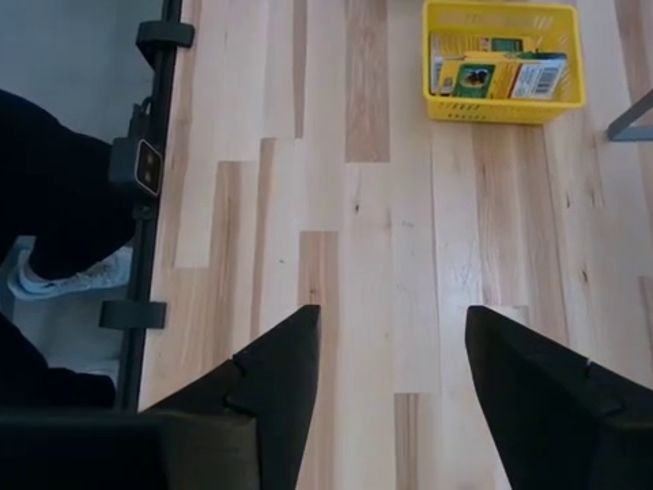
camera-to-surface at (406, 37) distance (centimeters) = 48.7
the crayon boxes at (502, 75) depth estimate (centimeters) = 40.7
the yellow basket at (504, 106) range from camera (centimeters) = 42.2
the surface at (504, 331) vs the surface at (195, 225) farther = surface at (195, 225)
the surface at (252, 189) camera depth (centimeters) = 45.1
